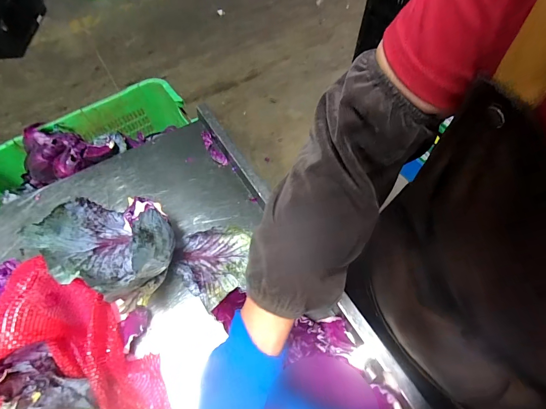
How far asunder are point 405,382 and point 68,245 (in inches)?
21.27

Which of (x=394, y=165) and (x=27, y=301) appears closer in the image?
(x=394, y=165)

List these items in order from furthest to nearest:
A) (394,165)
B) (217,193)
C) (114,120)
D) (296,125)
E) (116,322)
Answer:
(296,125)
(114,120)
(217,193)
(116,322)
(394,165)

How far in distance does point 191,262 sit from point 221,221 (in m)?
0.094

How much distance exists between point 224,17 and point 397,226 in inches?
96.57

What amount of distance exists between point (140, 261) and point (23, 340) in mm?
164

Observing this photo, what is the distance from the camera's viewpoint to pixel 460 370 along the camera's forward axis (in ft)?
1.075

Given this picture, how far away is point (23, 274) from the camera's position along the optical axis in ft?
1.342

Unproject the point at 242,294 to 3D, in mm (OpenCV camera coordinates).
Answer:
(-47, 136, 467)

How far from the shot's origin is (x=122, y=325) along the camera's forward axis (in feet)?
1.578

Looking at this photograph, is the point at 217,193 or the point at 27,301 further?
the point at 217,193

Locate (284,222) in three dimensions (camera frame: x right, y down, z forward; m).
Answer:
(0.010, 0.016, 0.287)

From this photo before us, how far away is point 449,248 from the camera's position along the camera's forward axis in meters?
0.254

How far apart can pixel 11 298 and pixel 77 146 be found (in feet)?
2.149

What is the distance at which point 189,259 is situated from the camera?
53.5 cm

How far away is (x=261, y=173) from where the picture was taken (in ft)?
5.485

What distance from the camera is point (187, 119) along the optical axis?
102.5 centimetres

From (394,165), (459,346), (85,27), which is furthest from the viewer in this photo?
(85,27)

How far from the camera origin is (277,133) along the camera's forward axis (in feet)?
5.470

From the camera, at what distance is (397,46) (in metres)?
0.209

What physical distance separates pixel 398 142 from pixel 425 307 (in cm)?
20.6

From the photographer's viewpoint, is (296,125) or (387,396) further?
(296,125)

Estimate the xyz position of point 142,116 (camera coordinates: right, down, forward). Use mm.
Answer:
(-457, -310, 1084)
